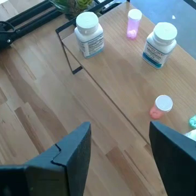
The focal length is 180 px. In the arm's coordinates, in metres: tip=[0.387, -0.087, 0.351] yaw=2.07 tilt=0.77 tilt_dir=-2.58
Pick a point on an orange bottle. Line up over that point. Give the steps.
Orange bottle: pixel (162, 106)
Going straight down, the gripper lands at: (117, 164)
Error right in the image ≈ 0.069 m
Error up in the image ≈ 0.073 m
Image right, in the arm's axes = (cos(yaw), sin(yaw)) = (cos(2.07), sin(2.07)) = (-0.479, 0.878)
Image up, in the arm's axes = (-sin(yaw), cos(yaw)) = (-0.878, -0.479)
Move = error right · image right + error up · image up = 0.069 · (-0.479, 0.878) + 0.073 · (-0.878, -0.479) = (-0.097, 0.026) m
Target = tip + move = (0.387, -0.087) + (-0.097, 0.026) = (0.290, -0.061) m
Length of the move = √((-0.097)² + 0.026²) = 0.100 m
Lined up before the move (within 0.02 m)? 0.100 ≥ 0.02, so no
